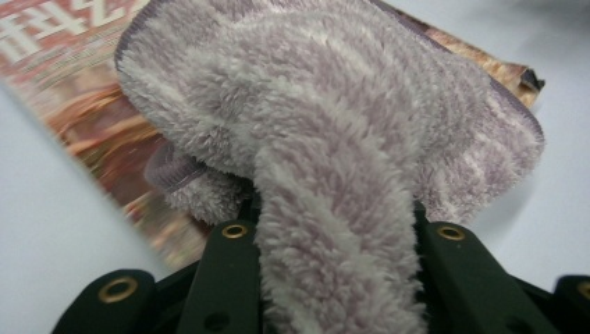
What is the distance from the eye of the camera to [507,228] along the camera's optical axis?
126 millimetres

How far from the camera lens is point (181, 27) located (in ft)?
0.294

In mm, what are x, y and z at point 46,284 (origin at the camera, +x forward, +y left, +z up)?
(106, 88, -41)

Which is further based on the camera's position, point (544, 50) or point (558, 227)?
point (544, 50)

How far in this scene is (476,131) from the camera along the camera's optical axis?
0.346 ft

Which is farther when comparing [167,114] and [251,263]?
[167,114]

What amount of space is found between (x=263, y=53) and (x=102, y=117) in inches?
4.06

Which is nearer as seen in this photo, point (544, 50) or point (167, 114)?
point (167, 114)

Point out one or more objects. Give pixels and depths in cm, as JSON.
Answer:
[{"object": "cloth", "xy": [334, 230], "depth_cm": 6.3}]

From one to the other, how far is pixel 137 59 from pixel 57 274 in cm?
8.3

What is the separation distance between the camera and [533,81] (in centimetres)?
15.4

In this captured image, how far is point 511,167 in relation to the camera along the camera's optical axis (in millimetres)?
102

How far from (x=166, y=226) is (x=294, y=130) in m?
0.072

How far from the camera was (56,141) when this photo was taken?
0.139 metres

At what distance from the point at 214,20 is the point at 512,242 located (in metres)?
0.140

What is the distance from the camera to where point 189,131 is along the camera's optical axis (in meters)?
0.084

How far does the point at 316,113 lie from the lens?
7.1cm

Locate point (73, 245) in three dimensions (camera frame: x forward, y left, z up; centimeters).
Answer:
(11.4, 8.4, -3.0)
